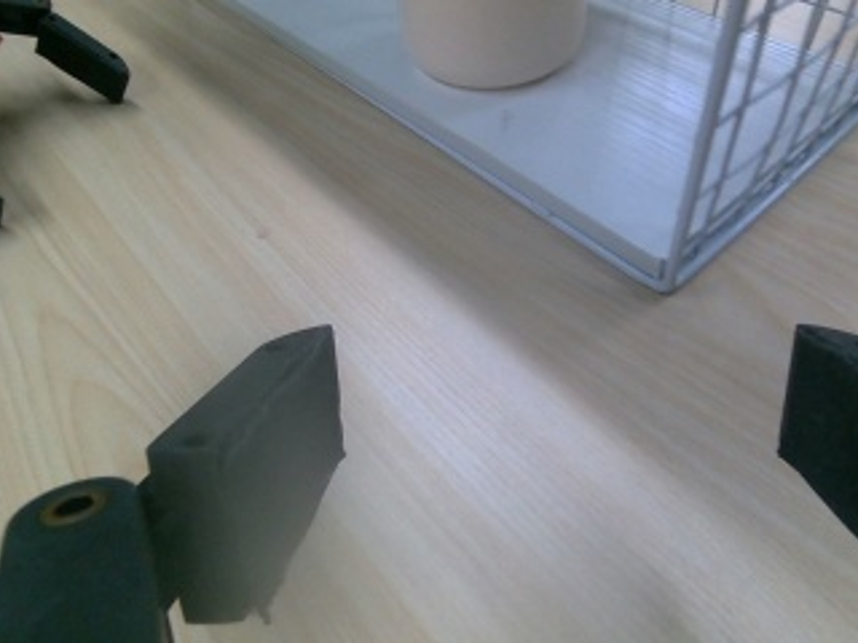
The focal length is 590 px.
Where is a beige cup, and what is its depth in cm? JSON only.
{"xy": [497, 36], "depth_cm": 23.6}
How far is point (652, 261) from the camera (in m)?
0.194
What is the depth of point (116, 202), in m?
0.252
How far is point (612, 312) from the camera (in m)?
0.200
